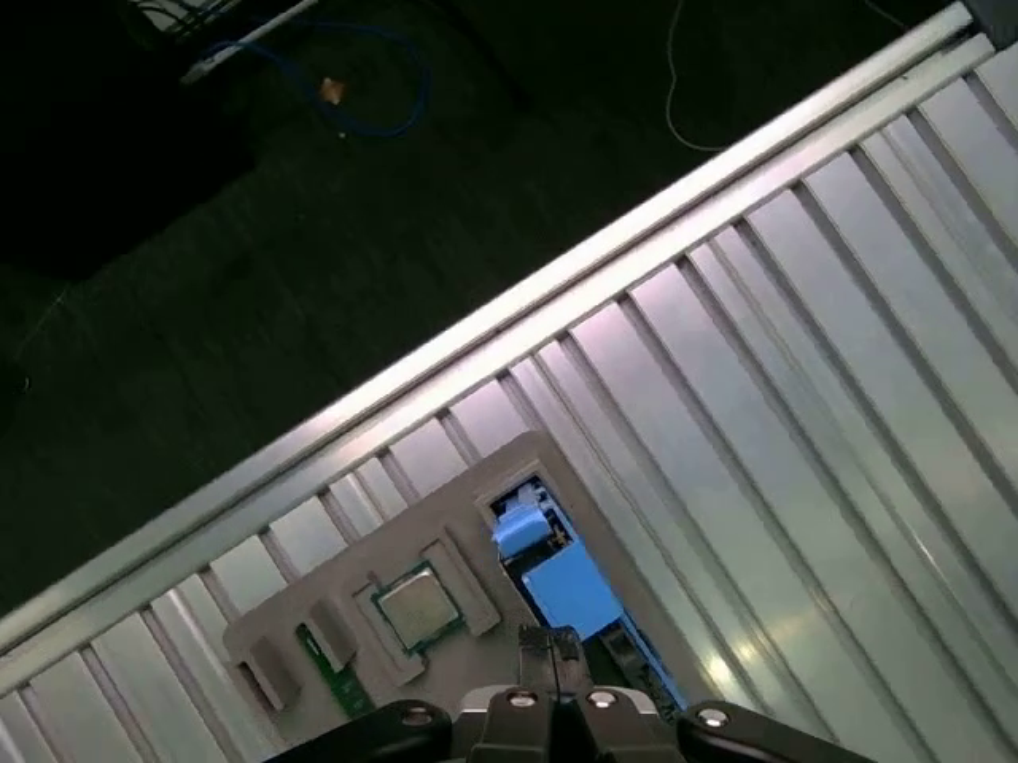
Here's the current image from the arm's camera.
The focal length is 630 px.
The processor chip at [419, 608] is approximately 3 cm in width.
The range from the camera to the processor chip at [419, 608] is 32 cm.
